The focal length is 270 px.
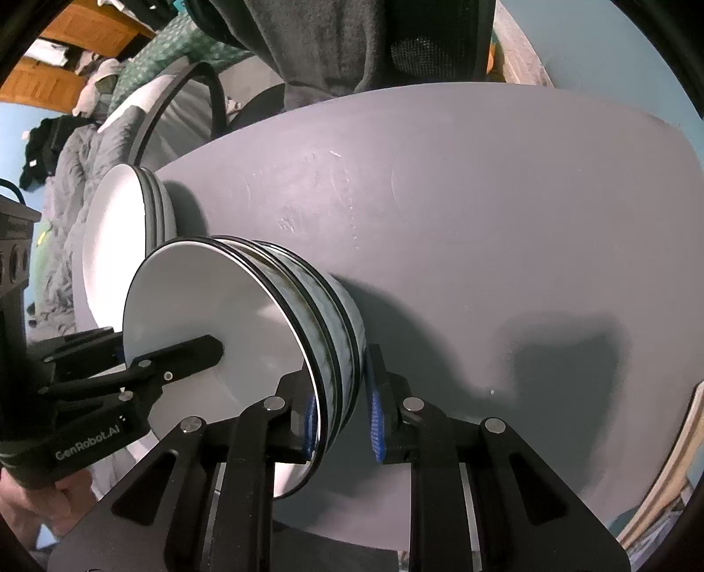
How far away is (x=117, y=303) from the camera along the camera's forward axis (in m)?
0.225

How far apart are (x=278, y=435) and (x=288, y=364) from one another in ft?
0.279

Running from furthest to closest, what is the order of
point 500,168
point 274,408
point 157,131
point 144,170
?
1. point 157,131
2. point 144,170
3. point 500,168
4. point 274,408

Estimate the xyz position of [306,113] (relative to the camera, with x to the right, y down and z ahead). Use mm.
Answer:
(-27, -127, 170)

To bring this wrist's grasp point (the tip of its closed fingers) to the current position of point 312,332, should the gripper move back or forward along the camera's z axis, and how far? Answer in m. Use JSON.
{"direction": "back", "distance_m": 0.039}

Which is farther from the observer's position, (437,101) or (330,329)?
(437,101)

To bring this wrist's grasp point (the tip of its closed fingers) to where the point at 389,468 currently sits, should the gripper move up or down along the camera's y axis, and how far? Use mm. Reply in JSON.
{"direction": "down", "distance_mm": 100}

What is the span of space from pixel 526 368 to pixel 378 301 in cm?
10.6

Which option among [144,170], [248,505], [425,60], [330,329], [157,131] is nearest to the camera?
[248,505]

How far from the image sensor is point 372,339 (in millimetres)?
167

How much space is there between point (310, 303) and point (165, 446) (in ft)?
0.225

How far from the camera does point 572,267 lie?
123mm

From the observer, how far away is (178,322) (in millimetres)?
127

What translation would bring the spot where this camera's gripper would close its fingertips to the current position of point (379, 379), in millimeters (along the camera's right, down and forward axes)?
(12, -3, -35)

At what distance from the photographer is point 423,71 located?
225 mm

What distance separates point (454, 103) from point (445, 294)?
12.5 centimetres

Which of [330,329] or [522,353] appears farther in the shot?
[522,353]

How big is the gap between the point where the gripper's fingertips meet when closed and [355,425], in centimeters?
7.6

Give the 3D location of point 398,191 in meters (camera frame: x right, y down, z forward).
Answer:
(0.033, -0.058, 0.155)

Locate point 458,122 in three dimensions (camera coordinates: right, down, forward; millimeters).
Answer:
(73, -103, 138)

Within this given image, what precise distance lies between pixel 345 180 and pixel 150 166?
88.7cm

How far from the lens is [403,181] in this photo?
15.4cm

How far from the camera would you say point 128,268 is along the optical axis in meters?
0.232

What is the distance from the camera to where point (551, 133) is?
116 millimetres

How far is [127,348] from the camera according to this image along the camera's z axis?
0.101 meters

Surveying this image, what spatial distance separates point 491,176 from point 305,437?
161 mm
